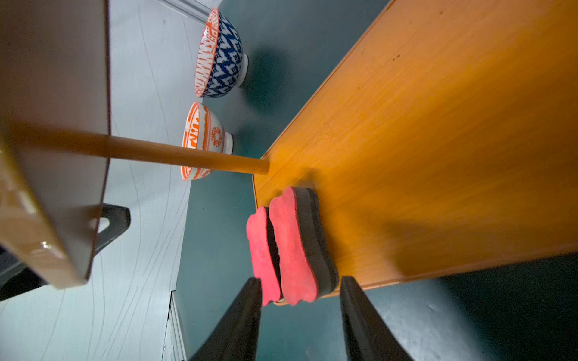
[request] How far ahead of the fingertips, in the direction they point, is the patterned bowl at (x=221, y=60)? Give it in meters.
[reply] 0.242 meters
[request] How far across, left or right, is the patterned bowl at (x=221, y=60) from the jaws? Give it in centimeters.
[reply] Left by 10.2 centimeters
